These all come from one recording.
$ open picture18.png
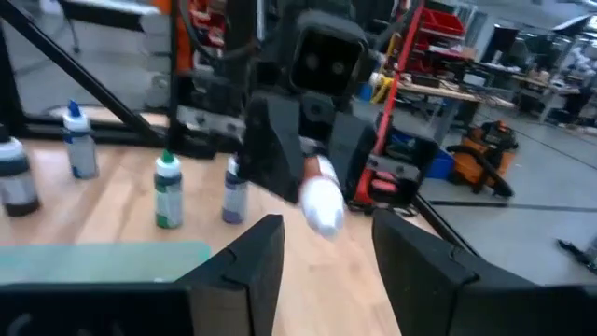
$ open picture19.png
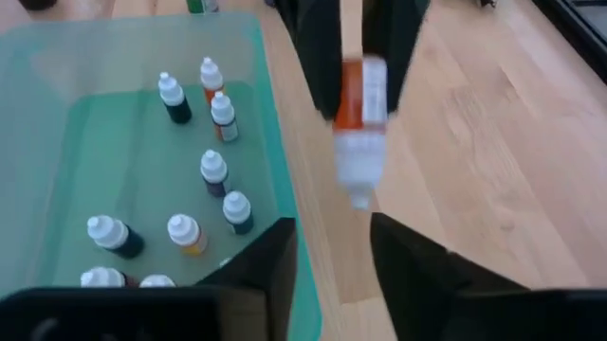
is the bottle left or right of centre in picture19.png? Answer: Left
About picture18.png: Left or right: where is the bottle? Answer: Left
